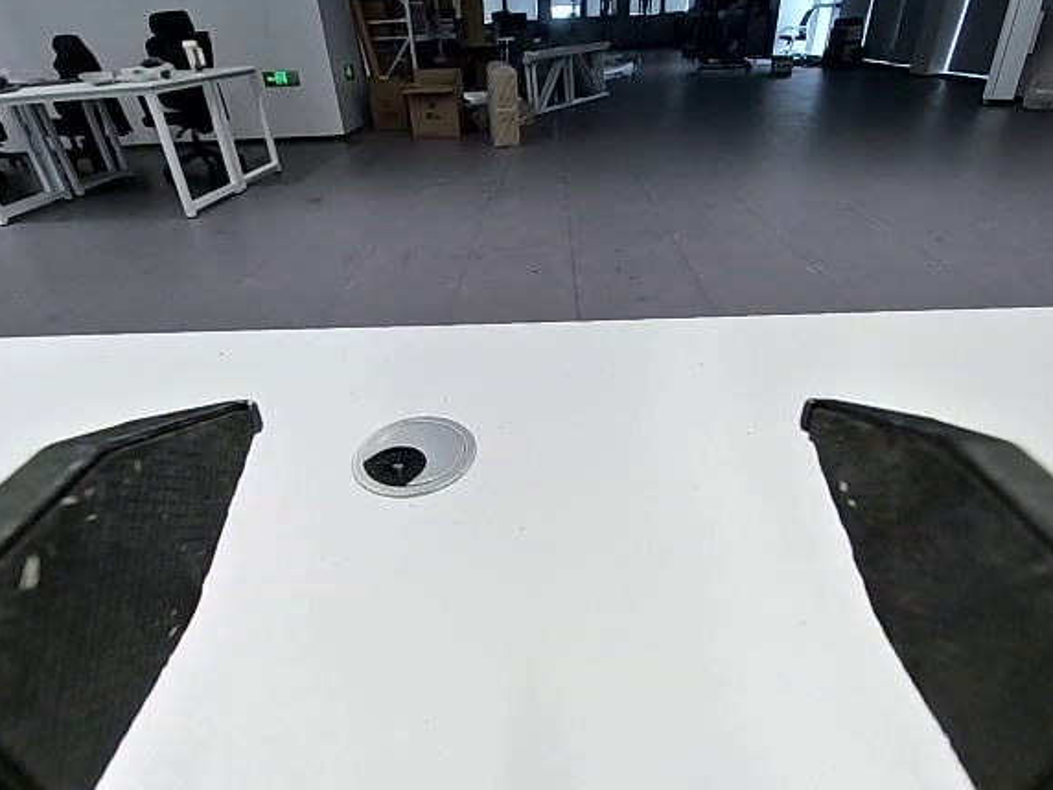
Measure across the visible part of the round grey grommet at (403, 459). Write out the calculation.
Physical size ≈ 5.9 cm
Edge pixels: (353, 470), (474, 444)
Size in pixels = √((474 − 353)² + (470 − 444)²) = 124 px
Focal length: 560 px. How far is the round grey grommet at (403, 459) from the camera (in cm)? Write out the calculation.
Depth = focal length × physical size / size in pixels = 560 × 5.9 / 124 = 26.6 cm
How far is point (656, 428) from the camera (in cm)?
28.6
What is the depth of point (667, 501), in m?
0.243
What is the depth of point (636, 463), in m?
0.265
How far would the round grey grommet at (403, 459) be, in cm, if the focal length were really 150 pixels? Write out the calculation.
Depth = focal length × physical size / size in pixels = 150 × 5.9 / 124 = 7.1 cm
